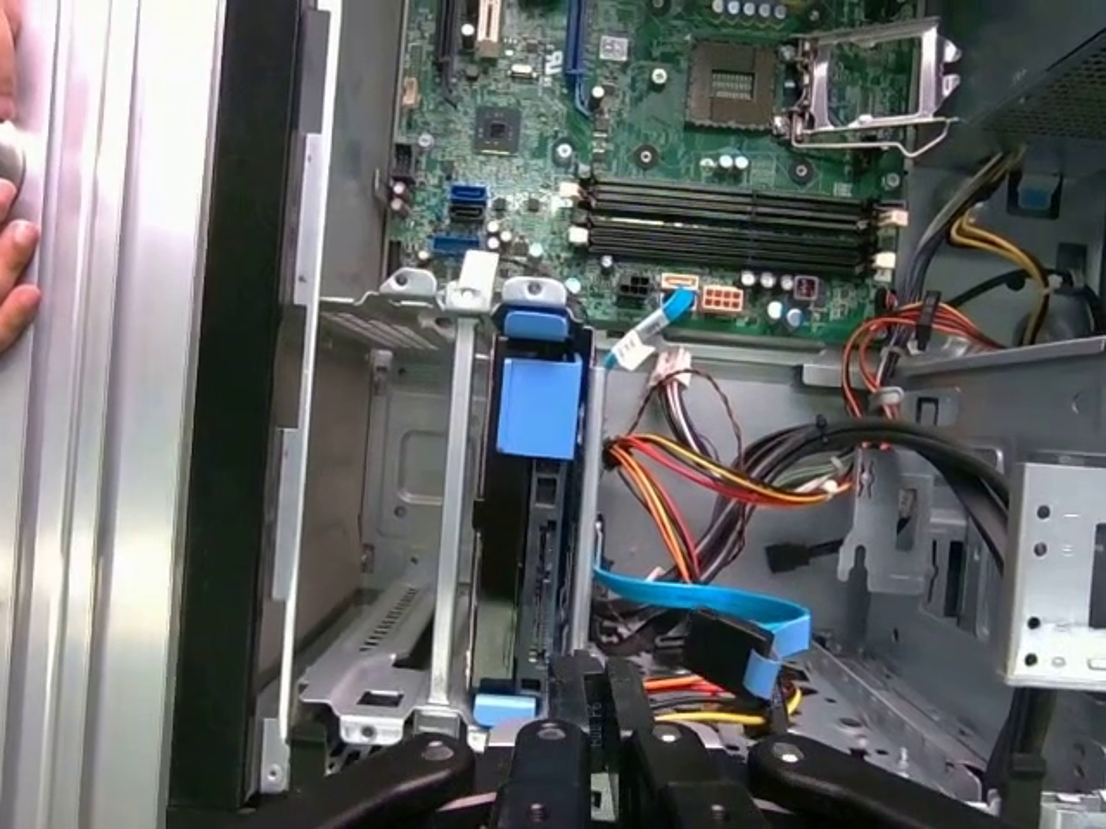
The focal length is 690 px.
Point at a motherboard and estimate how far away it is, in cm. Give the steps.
Position in the image: (600, 142)
Endpoints: (394, 153), (903, 173)
Span in the image = √((903 - 394)² + (173 - 153)²) = 509 px
Physical span ≈ 24.4 cm
Distance from the camera = focal length × physical span / span in the image = 690 × 24.4 / 509 = 33.1 cm
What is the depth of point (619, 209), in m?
0.321
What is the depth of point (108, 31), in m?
0.344
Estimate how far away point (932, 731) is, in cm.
25.2
